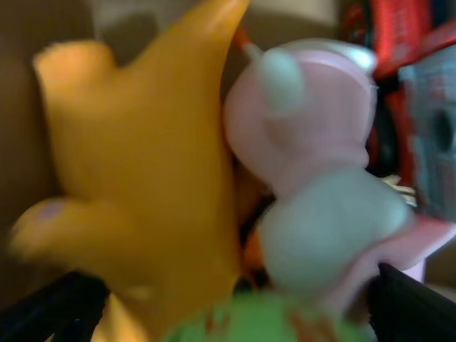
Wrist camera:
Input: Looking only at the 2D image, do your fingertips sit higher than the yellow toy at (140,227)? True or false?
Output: false
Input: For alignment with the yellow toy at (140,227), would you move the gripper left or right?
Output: left
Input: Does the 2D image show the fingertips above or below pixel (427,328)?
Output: above
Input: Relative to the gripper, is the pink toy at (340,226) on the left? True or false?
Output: false
